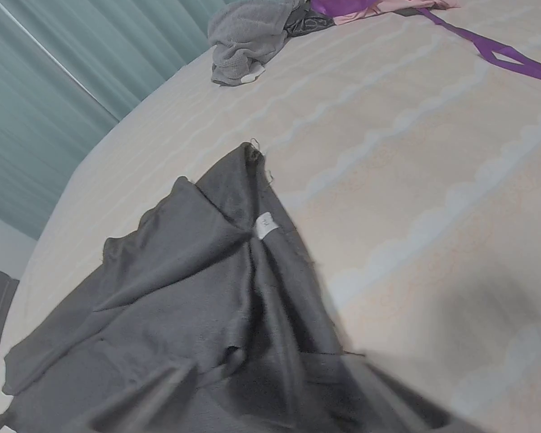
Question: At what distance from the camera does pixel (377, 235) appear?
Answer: 12.3 centimeters

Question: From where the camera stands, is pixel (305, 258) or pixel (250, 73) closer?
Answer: Pixel (305, 258)

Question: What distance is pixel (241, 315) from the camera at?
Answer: 11.4 centimeters

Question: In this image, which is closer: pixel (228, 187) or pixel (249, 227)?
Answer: Pixel (249, 227)

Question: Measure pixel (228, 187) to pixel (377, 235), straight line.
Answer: 12.3 centimeters

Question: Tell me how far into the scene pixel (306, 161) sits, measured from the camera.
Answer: 18.6 centimeters

